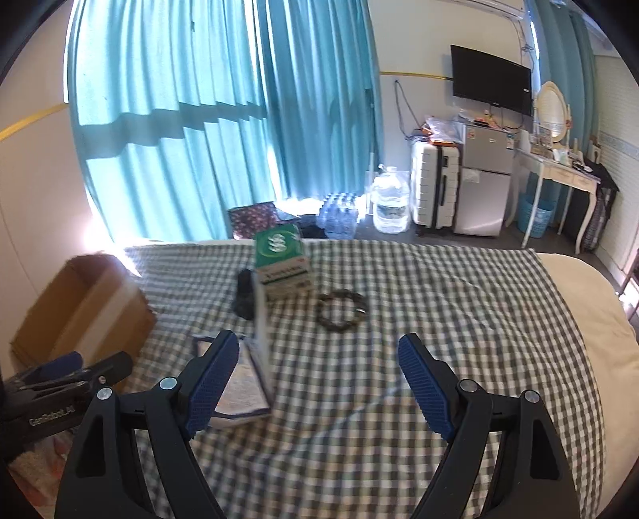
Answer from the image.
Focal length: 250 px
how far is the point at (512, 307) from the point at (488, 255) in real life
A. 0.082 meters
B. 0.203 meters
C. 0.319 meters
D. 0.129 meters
D
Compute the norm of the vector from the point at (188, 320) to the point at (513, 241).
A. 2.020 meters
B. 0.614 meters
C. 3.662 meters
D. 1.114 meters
A
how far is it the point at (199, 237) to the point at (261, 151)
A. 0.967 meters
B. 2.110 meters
A
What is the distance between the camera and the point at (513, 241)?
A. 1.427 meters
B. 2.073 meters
A
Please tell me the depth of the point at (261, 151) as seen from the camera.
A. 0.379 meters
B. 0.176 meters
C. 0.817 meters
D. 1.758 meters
D
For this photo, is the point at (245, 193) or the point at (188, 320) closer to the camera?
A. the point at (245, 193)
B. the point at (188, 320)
B
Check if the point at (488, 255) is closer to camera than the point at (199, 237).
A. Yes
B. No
A
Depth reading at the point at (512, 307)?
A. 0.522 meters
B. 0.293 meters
B
